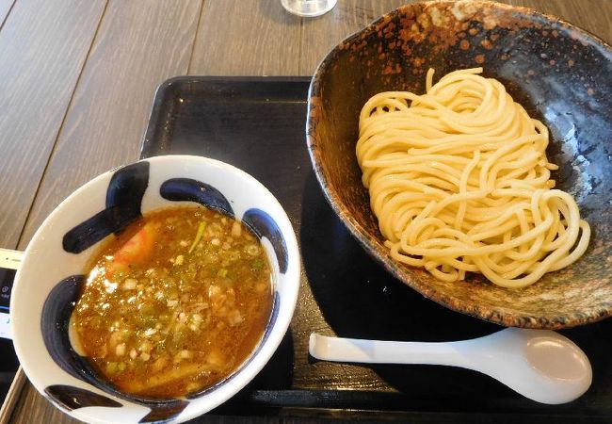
Q: Edge to edge, how wide is the spoon handle at (390, 351)?
A: 1.2 centimeters
Q: Next: overall length of the white ceramic spoon at (487, 356).
A: 16.4 centimeters
Q: How much is the distance from the spoon handle at (390, 351) to the white ceramic spoon at (487, 356)?
A: 5.6 centimeters
